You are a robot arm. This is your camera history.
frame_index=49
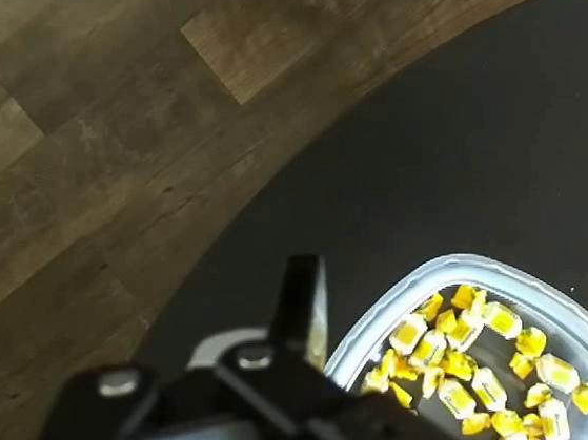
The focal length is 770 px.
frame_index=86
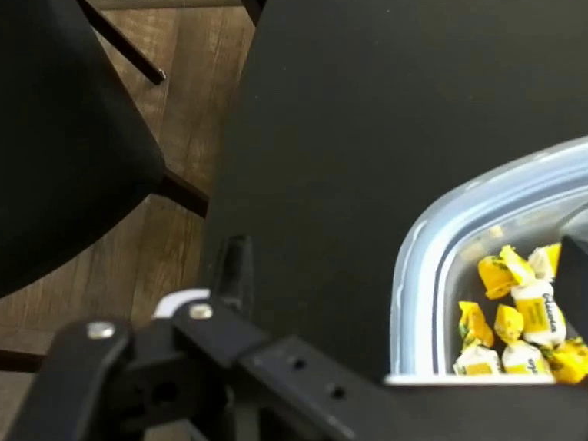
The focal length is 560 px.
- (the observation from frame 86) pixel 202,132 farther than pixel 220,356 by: 108.3 centimetres.
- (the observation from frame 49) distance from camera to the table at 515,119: 44.8 centimetres.
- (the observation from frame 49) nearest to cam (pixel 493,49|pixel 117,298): Pixel 493,49.
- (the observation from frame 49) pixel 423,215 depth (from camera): 46.1 centimetres.
